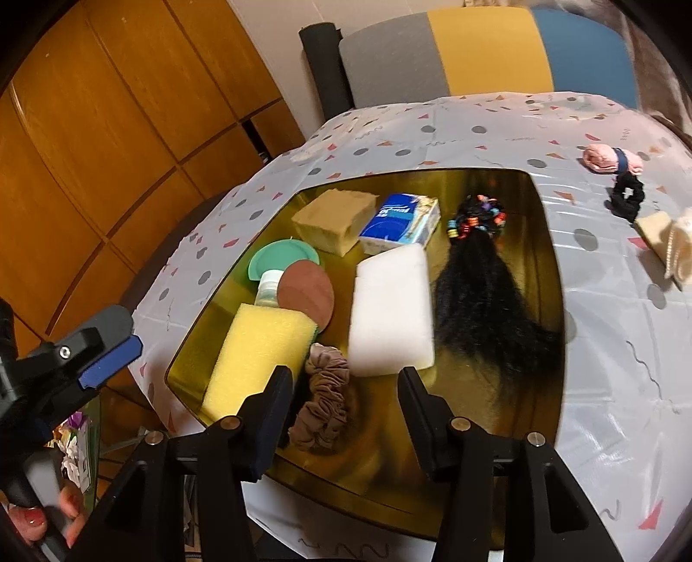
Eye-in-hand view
Would you say the brown disc at pixel (305,294) or the tan sponge at pixel (333,216) is farther from the camera? -> That's the tan sponge.
Along the viewing direction, how far away is the small bottle at pixel (268,290) (cm)? -> Roughly 23.6 centimetres from the viewpoint.
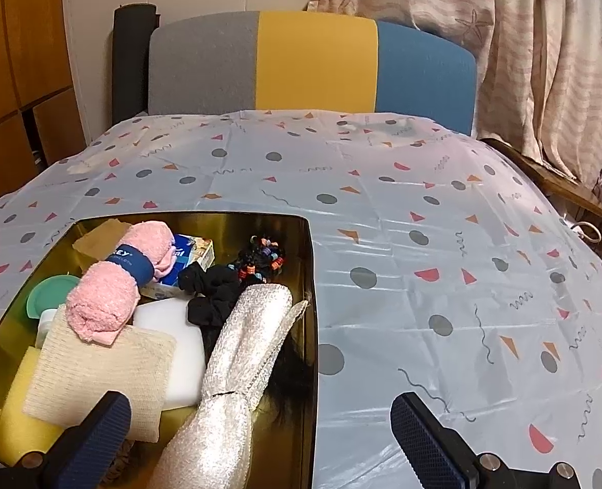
Would you say the black scrunchie at pixel (212,297) or point (42,93) is farther from the camera? -> That's point (42,93).
Along the viewing direction, how far away is the white bundled cloth at pixel (227,404) (cm)? -> Roughly 16.6 centimetres from the viewpoint.
